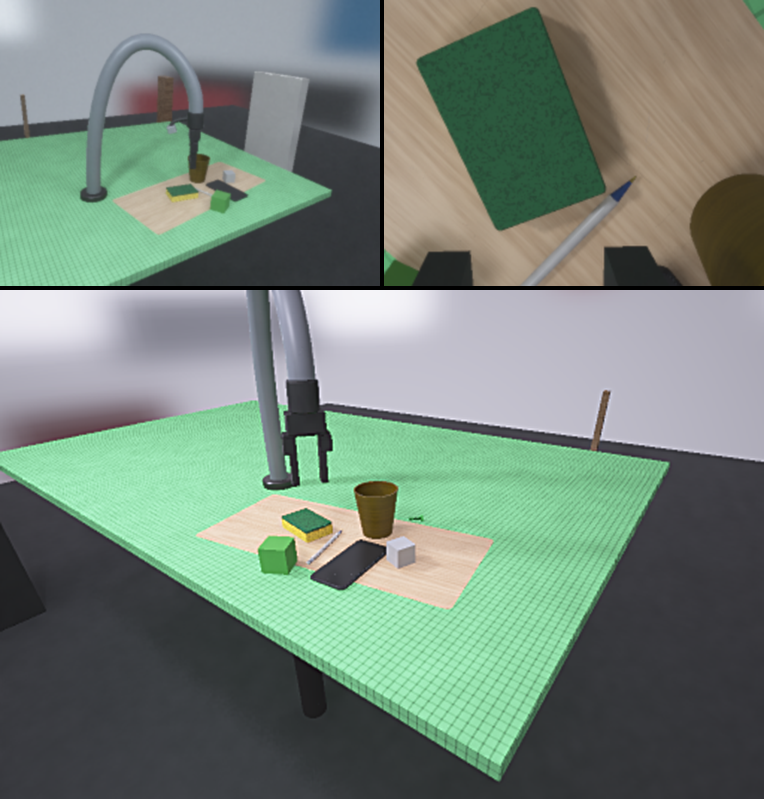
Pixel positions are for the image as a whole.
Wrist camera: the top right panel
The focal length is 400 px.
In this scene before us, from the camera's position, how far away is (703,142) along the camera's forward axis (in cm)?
24.3

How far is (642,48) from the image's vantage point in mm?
228

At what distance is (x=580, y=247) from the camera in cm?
25.5

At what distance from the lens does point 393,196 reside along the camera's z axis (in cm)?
23.8

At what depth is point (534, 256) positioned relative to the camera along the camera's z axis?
254 mm

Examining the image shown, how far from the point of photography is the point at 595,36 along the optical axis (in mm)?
225

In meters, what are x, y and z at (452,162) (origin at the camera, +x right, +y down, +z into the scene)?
(-0.074, 0.012, 0.236)

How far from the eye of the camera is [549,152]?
0.688 feet

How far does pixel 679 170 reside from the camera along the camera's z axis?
0.809ft

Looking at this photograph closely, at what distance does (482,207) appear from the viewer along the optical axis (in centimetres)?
24.4
